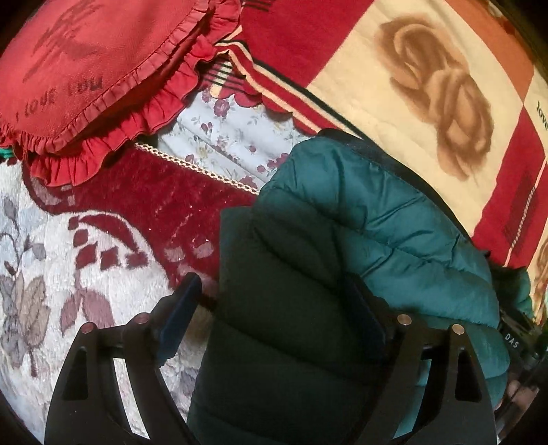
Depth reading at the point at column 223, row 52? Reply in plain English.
The point at column 223, row 52 appears at a camera distance of 6.6 inches.
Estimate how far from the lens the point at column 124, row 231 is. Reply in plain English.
From the look of it, the point at column 124, row 231 is 6.7 inches from the camera.
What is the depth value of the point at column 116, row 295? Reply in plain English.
Relative to the camera, the point at column 116, row 295 sits at a depth of 5.2 inches.
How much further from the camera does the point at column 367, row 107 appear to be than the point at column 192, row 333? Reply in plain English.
The extra depth of the point at column 367, row 107 over the point at column 192, row 333 is 1.9 inches.
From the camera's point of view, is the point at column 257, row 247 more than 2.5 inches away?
yes
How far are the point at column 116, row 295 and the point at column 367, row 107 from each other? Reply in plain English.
The distance separating the point at column 116, row 295 and the point at column 367, row 107 is roughly 11.3 inches.
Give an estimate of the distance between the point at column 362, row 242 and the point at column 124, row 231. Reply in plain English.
The Euclidean distance from the point at column 362, row 242 to the point at column 124, row 231 measures 8.1 inches.
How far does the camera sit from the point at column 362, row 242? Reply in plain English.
Relative to the camera, the point at column 362, row 242 sits at a depth of 4.8 inches.
